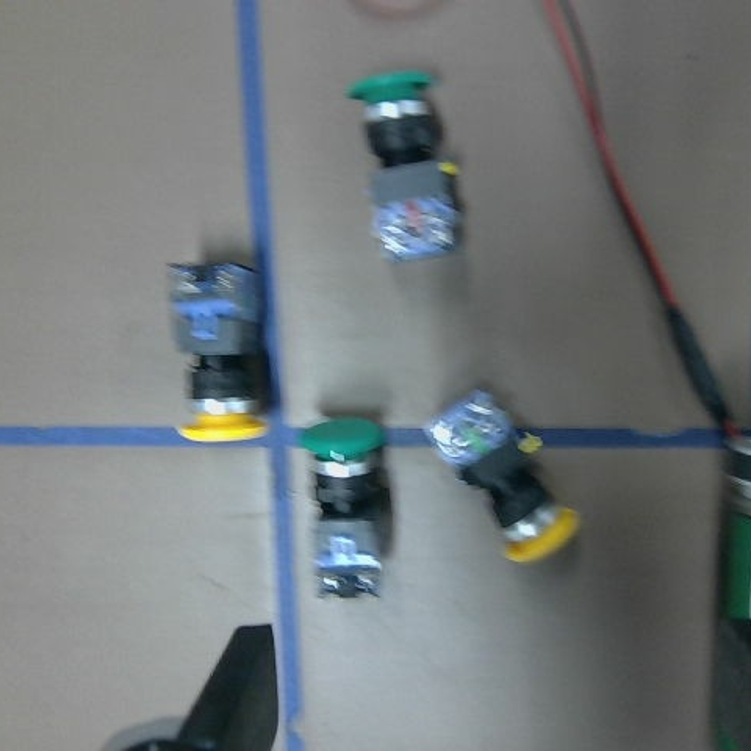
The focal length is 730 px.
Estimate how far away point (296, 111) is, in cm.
34.1
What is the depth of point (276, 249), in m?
0.351
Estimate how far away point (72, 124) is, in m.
0.344
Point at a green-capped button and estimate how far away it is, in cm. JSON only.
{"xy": [341, 438], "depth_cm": 32.8}
